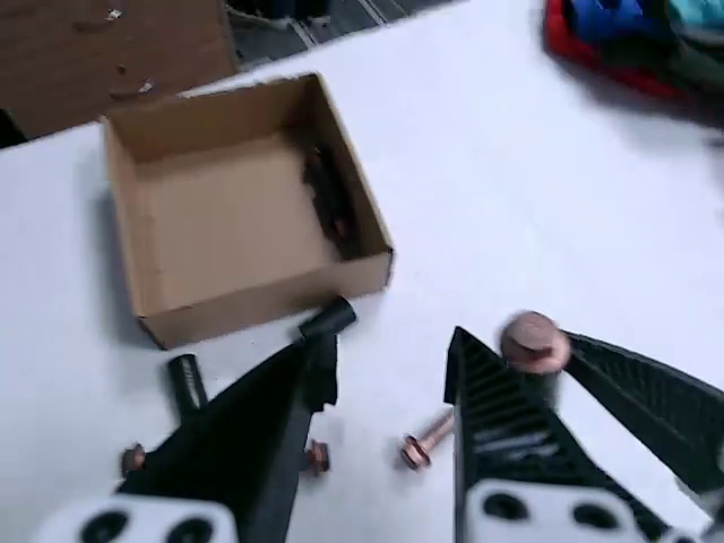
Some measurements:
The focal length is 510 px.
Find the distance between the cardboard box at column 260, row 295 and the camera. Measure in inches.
11.8 inches
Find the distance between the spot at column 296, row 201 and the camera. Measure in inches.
14.8 inches
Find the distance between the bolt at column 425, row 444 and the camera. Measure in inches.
11.4 inches
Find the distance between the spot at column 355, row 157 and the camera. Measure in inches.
13.1 inches
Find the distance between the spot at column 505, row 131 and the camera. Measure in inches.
16.3 inches
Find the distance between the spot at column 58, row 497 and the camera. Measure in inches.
11.0 inches
